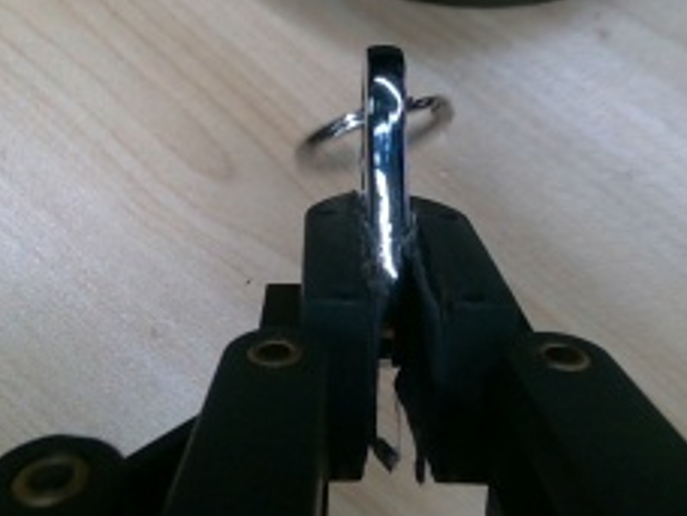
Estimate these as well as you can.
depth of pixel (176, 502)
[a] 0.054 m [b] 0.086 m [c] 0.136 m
[a] 0.054 m
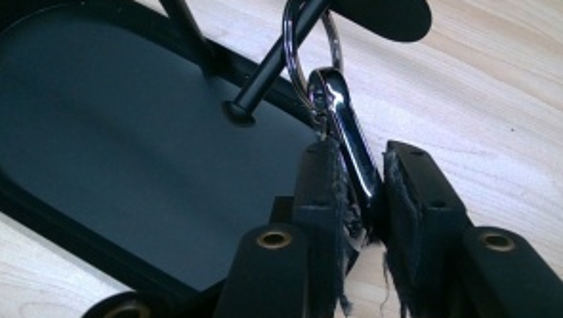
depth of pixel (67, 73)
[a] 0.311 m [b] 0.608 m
[a] 0.311 m
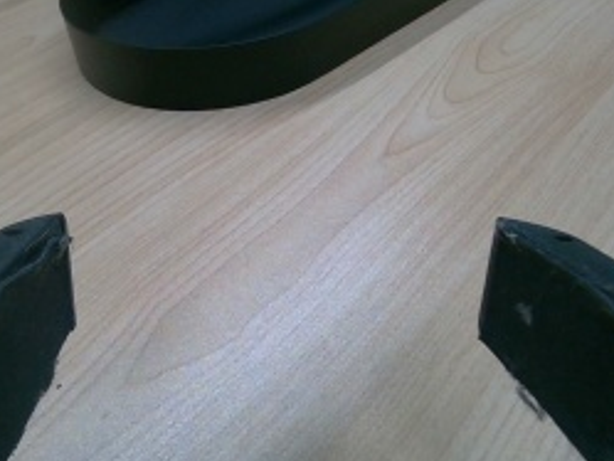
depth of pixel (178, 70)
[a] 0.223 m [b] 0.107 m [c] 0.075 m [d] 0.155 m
[a] 0.223 m
